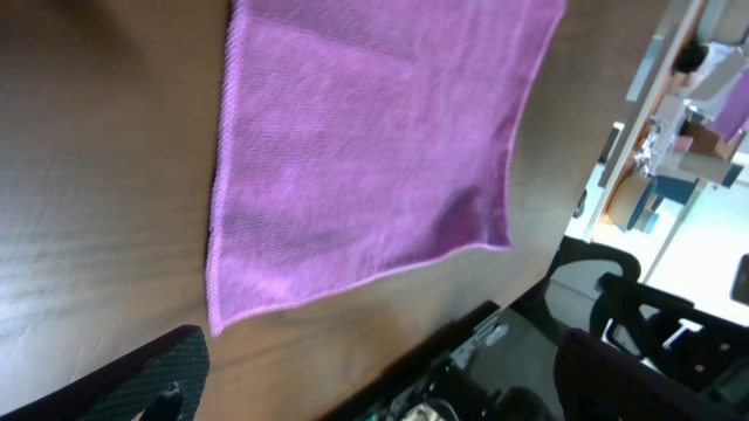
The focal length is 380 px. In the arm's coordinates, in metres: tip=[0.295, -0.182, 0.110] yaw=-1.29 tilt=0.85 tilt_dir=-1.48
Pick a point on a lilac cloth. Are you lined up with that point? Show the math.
Lilac cloth: pixel (378, 87)
Going straight down, the gripper lands at: (164, 180)
Gap right in the image: about 0.130 m
Gap up in the image: about 0.014 m
Image right, in the arm's axes = (cos(yaw), sin(yaw)) = (cos(-1.29), sin(-1.29)) = (0.277, -0.961)
Image up, in the arm's axes = (-sin(yaw), cos(yaw)) = (0.961, 0.277)
Move = gap right * image right + gap up * image up = 0.130 * (0.277, -0.961) + 0.014 * (0.961, 0.277) = (0.049, -0.121) m
New position = tip + move = (0.295, -0.182) + (0.049, -0.121) = (0.344, -0.303) m
Distance to move = sqrt(0.049^2 + (-0.121)^2) = 0.131 m
Lined up (within 0.02 m)? 0.131 >= 0.02, so no
